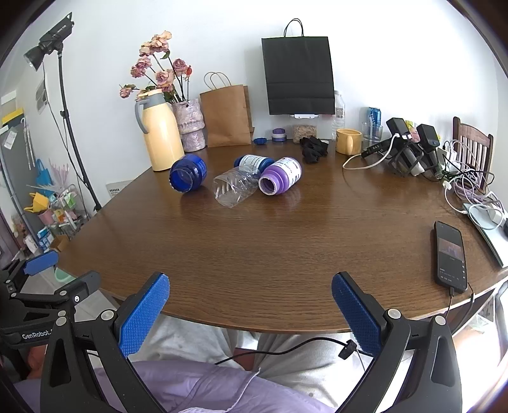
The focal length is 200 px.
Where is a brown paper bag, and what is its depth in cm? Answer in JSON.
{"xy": [224, 106], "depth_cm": 71.6}
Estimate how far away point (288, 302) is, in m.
0.211
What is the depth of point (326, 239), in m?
0.288
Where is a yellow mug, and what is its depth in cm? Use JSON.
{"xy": [348, 144], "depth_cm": 54.4}
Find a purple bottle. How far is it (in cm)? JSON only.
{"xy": [279, 177], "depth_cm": 37.4}
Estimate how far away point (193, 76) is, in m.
0.697
